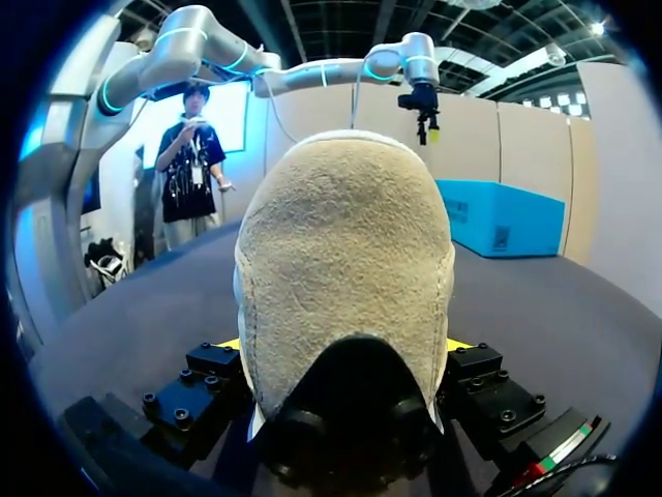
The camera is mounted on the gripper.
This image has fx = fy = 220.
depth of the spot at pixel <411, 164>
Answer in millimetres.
68 millimetres
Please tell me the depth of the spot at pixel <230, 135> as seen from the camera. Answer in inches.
56.4 inches
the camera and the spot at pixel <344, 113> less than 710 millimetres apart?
No
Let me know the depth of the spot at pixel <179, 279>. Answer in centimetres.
24.0 centimetres
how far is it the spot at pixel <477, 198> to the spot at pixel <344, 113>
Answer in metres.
1.682 metres
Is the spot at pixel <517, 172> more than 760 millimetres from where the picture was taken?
Yes
